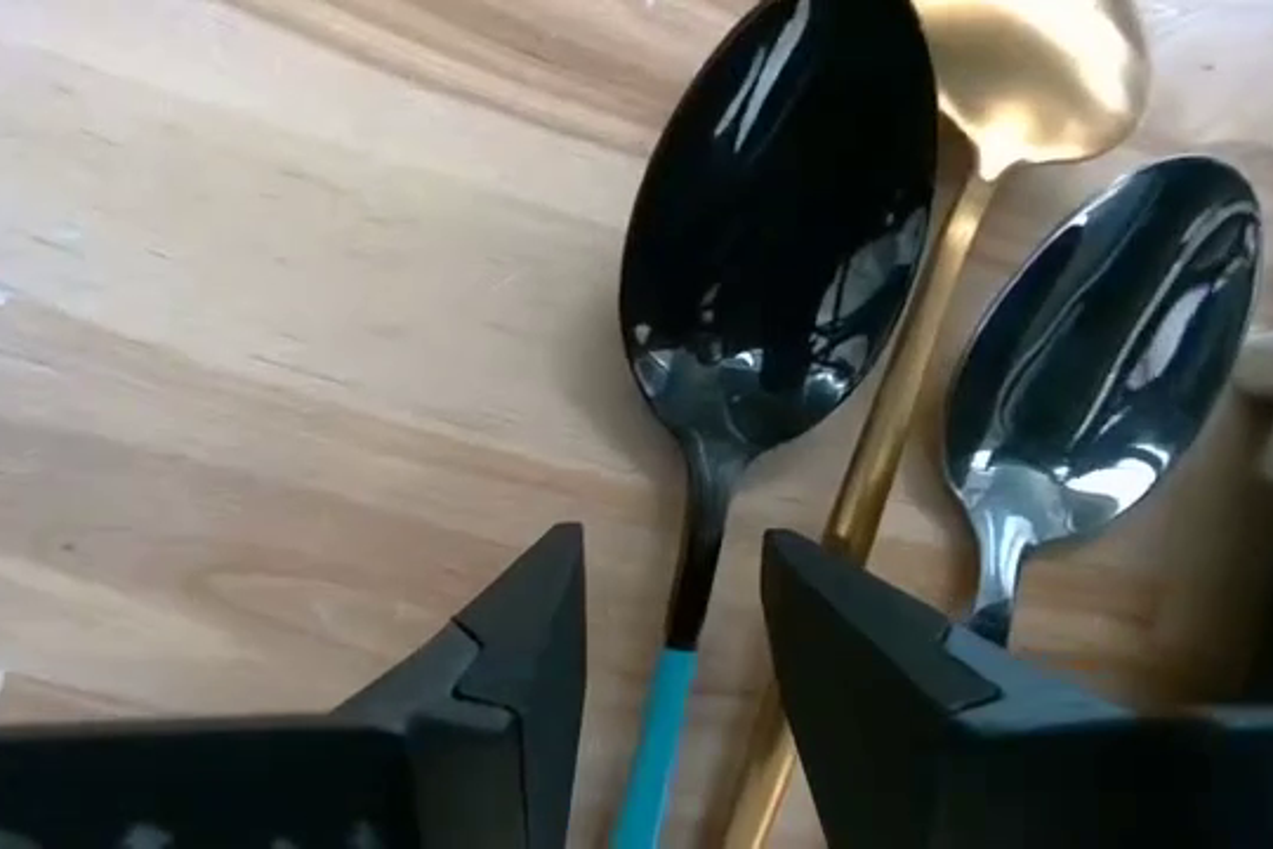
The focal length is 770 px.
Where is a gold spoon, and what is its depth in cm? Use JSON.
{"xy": [1040, 60], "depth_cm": 11.3}
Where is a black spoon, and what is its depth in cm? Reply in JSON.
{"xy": [779, 227], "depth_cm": 10.1}
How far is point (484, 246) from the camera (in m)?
0.116
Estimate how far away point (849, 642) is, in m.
0.077
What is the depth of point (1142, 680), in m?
0.127
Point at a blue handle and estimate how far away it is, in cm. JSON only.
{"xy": [663, 706], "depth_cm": 11.4}
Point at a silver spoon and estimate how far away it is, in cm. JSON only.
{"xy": [1109, 338], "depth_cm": 11.4}
